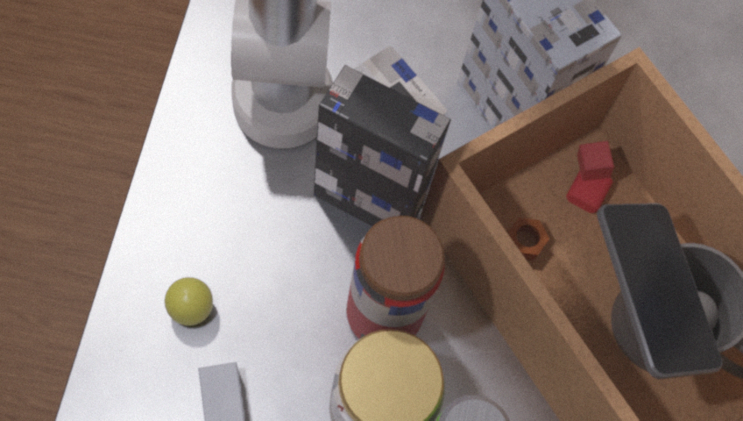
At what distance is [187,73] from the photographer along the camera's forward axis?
0.93m

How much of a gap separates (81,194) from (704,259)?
1294 mm

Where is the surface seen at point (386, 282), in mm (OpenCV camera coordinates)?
(11, 51, 714)

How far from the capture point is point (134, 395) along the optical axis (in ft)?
2.69

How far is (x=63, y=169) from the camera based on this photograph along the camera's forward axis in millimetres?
1864

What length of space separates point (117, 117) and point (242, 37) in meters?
1.18

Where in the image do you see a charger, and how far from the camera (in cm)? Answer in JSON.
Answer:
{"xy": [589, 193], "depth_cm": 89.3}

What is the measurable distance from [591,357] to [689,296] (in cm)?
10.6

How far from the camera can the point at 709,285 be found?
0.86 m

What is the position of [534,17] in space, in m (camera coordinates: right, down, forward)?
(0.125, -0.148, 0.785)

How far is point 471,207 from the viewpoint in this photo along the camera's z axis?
0.78m

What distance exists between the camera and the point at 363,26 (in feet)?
3.17

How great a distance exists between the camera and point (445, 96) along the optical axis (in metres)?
0.94

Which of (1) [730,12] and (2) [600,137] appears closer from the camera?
(2) [600,137]

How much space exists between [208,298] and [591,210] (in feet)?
1.12

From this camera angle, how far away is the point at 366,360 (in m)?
0.74

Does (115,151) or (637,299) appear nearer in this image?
(637,299)

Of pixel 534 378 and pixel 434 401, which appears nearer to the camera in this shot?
pixel 434 401
